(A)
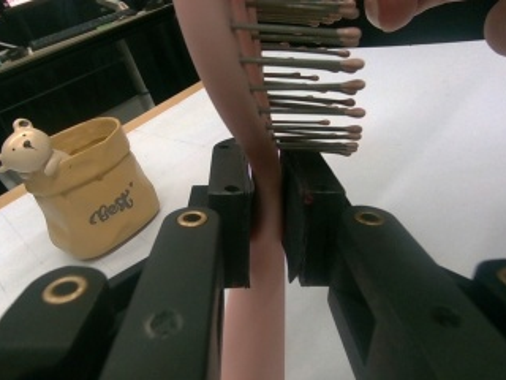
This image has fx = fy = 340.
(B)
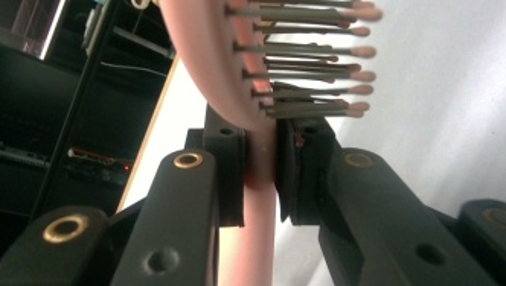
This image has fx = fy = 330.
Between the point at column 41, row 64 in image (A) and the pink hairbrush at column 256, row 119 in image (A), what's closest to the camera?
the pink hairbrush at column 256, row 119 in image (A)
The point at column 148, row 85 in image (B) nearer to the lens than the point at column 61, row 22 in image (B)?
Nope.
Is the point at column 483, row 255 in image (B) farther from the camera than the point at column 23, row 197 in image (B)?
Nope.
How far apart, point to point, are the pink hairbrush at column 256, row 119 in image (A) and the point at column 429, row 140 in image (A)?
Looks like 23 cm.
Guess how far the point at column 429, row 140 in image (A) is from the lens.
Depth: 27 cm.
